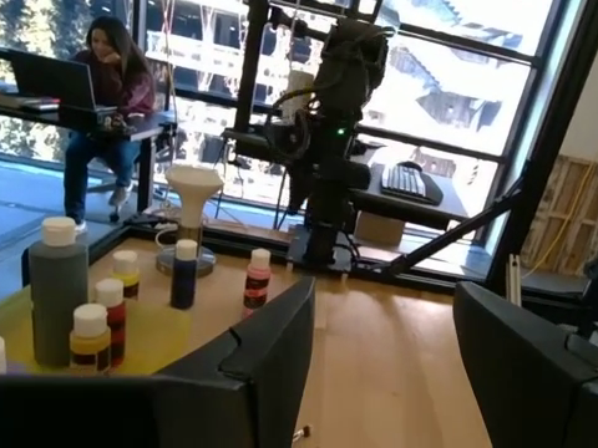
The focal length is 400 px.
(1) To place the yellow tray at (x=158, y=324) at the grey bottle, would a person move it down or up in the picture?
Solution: up
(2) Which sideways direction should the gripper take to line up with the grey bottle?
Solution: left
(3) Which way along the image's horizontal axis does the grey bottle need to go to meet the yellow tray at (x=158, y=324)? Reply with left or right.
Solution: right
